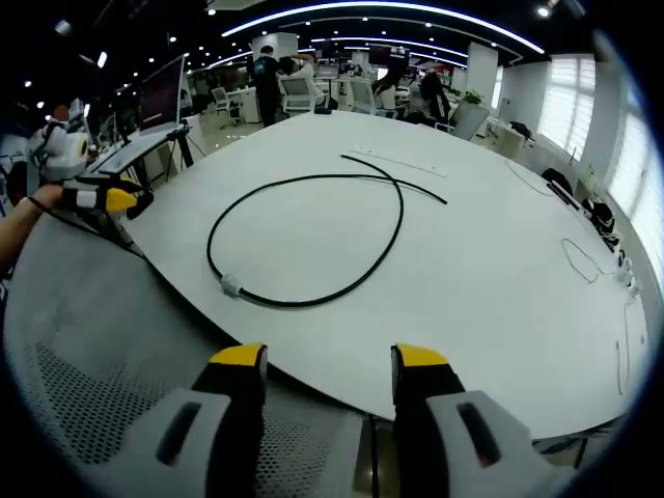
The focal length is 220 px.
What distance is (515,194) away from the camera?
50.4 centimetres

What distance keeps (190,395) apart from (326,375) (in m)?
0.180

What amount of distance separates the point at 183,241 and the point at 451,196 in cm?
59.6

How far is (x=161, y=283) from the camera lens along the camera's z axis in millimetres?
288

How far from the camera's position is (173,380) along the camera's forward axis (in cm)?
18.3

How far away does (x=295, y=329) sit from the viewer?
0.246 metres

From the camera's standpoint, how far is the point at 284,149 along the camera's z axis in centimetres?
65.7

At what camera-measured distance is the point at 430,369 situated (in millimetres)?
81

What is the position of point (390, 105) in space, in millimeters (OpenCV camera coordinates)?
(658, -1633, 1995)

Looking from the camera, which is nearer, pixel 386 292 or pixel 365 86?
pixel 386 292

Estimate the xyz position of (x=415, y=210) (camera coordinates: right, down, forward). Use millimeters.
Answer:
(168, -83, 413)

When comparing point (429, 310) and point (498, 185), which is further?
point (498, 185)

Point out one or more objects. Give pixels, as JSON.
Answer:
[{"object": "cable gland", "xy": [230, 283]}]

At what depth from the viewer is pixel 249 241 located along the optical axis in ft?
1.158

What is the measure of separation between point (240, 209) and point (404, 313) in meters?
0.364

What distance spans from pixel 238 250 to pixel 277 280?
0.320ft

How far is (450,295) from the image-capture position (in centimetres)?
27.3
